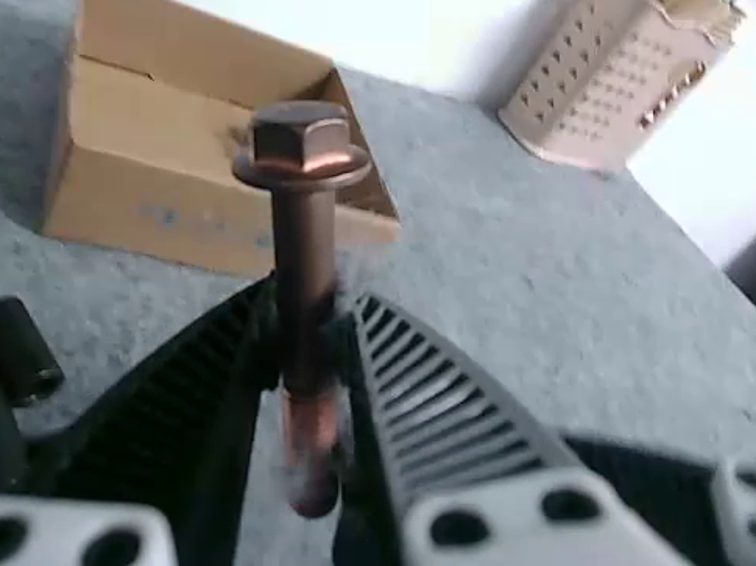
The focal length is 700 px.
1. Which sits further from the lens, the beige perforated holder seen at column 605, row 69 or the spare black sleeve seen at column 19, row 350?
the beige perforated holder
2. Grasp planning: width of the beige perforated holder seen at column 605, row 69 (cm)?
approximately 11.5 centimeters
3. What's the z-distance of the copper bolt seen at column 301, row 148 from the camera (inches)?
approximately 4.0 inches
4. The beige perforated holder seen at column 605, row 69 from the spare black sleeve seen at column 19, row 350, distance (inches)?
approximately 18.1 inches
